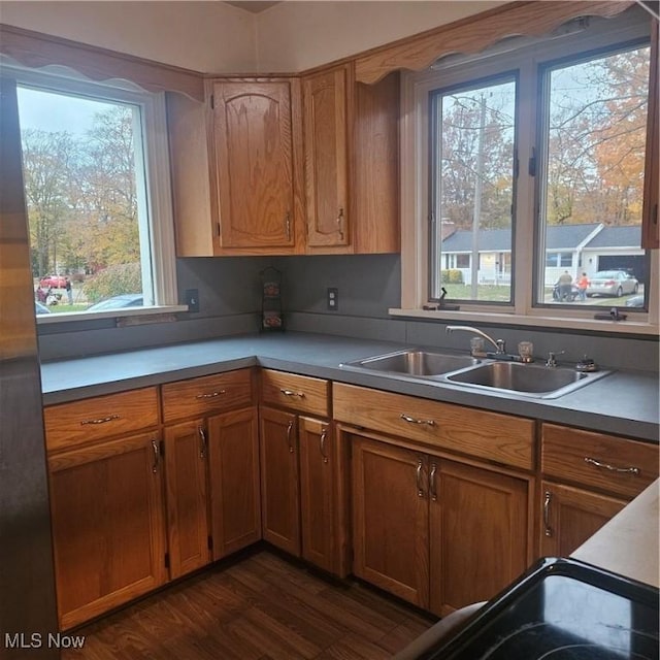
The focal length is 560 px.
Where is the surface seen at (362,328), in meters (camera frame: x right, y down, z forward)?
(0.17, -0.01, 2.85)

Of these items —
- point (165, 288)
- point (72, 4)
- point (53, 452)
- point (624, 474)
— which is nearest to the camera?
point (624, 474)

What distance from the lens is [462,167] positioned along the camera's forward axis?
97.9 inches

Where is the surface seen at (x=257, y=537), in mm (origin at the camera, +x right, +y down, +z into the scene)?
(-328, 939, 2521)

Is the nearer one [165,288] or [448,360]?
[448,360]

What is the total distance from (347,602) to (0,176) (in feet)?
6.15

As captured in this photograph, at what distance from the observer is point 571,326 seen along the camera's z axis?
6.93ft

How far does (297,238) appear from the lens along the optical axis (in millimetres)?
2719

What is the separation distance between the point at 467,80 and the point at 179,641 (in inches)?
98.0

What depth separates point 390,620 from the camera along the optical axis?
2078 mm

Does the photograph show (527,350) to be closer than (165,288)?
Yes

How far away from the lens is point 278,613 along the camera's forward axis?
2.13m

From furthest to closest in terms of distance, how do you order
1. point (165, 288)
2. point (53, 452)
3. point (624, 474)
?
point (165, 288) → point (53, 452) → point (624, 474)

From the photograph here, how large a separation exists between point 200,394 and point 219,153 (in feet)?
3.84

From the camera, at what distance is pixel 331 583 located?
2311mm

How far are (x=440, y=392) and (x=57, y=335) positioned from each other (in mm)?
1681

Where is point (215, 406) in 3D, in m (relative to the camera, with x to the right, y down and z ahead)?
(-0.47, 0.32, 2.30)

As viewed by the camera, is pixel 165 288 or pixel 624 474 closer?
pixel 624 474

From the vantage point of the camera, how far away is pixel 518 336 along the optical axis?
2.28 meters

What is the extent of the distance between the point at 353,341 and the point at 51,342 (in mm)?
1363

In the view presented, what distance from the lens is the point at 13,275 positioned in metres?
1.36

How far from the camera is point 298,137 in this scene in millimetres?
2656

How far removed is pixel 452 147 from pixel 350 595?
196 cm
